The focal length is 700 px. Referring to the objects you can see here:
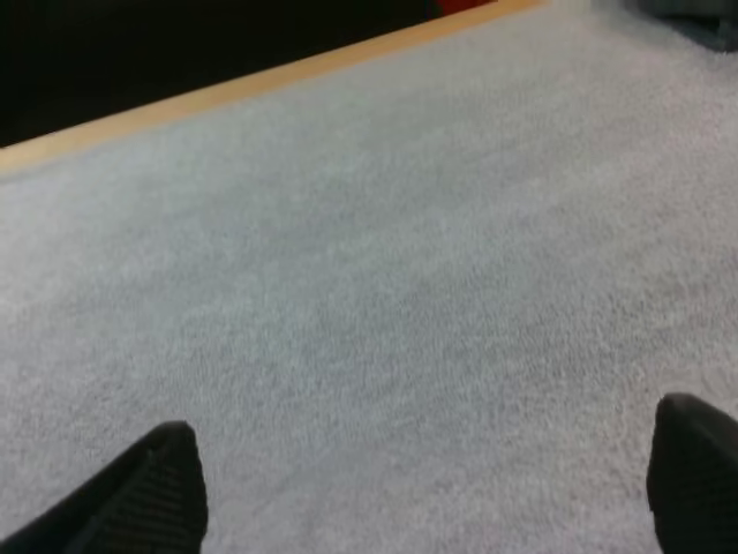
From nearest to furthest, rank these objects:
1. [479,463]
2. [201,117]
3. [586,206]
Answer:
[479,463]
[586,206]
[201,117]

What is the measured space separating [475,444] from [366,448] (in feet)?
0.182

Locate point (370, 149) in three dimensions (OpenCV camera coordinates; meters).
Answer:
(-0.011, -0.110, 0.554)

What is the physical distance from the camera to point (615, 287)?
0.413 meters

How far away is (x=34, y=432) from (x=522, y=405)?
273 millimetres

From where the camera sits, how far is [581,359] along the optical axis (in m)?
0.380

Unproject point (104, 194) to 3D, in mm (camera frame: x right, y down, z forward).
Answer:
(-224, -75, 565)

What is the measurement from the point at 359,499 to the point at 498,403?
87 mm

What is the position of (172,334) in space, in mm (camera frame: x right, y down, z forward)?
(-133, 28, 440)

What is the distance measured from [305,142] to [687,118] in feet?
0.963

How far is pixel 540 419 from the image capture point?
35.6cm

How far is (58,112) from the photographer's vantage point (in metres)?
0.745

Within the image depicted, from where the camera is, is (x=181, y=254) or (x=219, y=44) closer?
(x=181, y=254)

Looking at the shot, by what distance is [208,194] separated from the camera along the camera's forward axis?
1.785ft

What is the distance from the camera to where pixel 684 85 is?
552 mm

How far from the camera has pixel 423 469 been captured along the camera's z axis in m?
0.346

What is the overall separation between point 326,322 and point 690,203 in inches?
9.67

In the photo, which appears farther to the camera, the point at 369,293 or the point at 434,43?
the point at 434,43

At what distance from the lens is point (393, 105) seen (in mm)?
595

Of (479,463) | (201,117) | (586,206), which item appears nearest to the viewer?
(479,463)

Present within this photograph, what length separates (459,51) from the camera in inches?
25.32

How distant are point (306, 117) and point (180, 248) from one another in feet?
0.577
